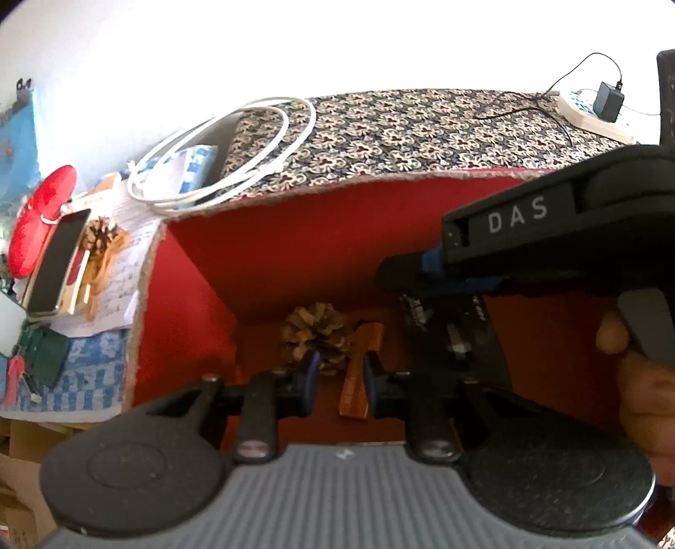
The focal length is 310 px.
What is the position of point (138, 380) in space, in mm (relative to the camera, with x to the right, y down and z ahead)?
(-82, 39, 99)

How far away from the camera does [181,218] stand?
13.6cm

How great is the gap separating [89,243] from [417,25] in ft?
1.851

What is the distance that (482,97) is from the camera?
0.437m

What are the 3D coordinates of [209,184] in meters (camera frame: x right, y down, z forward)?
(-0.189, -0.130, 0.386)

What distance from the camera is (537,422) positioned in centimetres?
6.2

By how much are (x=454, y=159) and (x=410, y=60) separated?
230 millimetres

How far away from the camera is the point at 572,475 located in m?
0.042

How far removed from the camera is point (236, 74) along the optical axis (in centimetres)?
40.2

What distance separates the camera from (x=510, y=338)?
217 mm

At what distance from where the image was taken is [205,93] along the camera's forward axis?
415 mm

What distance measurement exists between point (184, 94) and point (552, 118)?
62.6 cm

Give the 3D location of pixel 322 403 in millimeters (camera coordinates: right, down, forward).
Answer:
(-17, 84, 203)

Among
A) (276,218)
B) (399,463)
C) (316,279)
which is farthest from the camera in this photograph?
(316,279)

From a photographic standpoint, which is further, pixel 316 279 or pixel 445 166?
pixel 445 166

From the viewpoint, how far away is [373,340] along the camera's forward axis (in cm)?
21.8

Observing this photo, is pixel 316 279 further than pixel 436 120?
No

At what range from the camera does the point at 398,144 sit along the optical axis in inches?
14.31

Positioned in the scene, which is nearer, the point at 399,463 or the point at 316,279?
the point at 399,463

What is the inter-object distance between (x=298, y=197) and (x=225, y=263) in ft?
0.205

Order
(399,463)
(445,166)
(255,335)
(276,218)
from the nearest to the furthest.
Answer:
(399,463)
(276,218)
(255,335)
(445,166)

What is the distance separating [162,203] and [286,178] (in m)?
0.157

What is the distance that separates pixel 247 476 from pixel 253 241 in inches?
4.99
